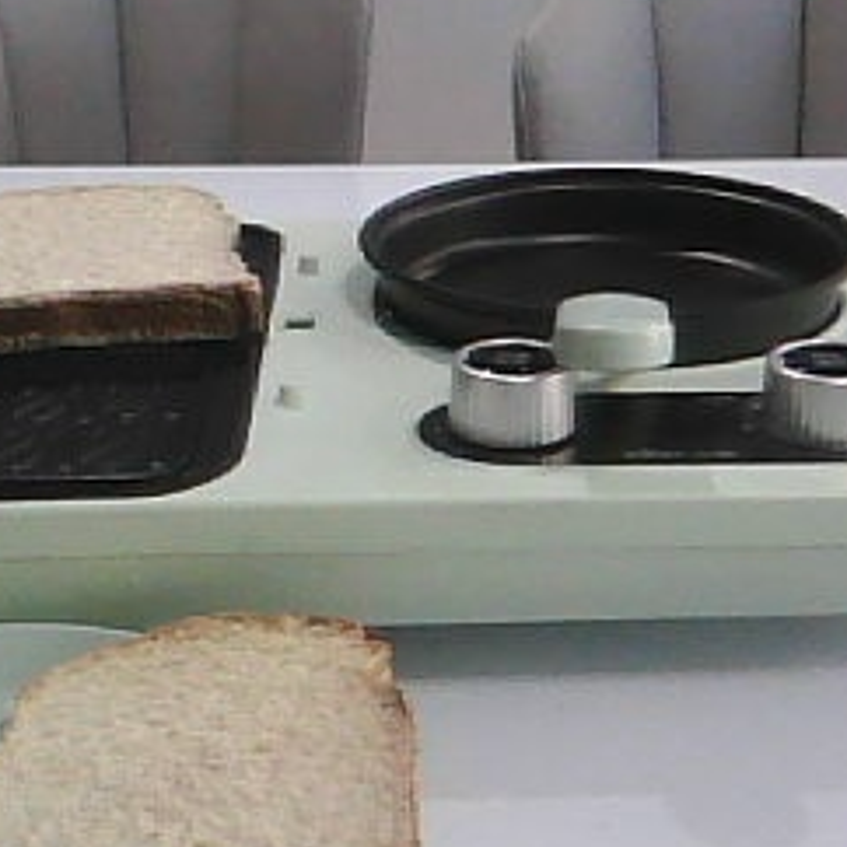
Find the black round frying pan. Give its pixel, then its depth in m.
(729, 264), 0.624 m
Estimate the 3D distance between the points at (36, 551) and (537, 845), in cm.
14.1
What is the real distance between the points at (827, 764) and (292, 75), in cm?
145.6
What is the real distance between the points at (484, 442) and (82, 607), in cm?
11.1
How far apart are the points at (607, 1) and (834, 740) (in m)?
1.036
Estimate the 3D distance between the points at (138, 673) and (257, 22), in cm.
148.1
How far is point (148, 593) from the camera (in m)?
0.431
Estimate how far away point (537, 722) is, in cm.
44.6
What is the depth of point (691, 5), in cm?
139.8
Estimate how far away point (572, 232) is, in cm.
64.2
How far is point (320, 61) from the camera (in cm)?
175.3
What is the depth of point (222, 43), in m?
1.794
